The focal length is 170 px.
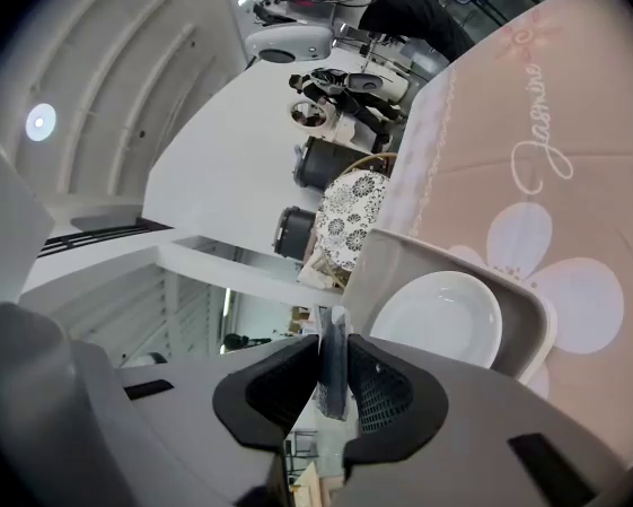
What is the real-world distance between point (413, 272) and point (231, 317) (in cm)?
530.3

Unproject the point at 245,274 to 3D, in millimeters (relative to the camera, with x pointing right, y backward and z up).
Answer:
(-693, -1602, -208)

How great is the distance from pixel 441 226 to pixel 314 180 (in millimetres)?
1669

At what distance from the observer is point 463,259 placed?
10.7 centimetres

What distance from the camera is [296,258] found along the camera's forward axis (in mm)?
1829

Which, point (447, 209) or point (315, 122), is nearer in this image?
point (447, 209)

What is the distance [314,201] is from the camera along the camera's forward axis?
7.495 feet

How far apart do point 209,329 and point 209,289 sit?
113.6cm

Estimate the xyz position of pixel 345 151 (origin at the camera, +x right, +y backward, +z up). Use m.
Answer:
(0.290, -1.593, 1.055)

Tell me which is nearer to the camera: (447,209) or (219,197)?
(447,209)

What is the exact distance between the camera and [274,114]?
2.042m

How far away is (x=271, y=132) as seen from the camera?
208.9 centimetres

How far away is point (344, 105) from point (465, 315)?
92.74 inches

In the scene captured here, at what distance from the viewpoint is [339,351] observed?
0.090 meters

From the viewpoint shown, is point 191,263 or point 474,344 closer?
point 474,344

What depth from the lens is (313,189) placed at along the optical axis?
1.863 m

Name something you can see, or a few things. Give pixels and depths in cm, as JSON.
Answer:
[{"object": "plate", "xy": [444, 316], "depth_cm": 12.3}]

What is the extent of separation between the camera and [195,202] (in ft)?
7.157
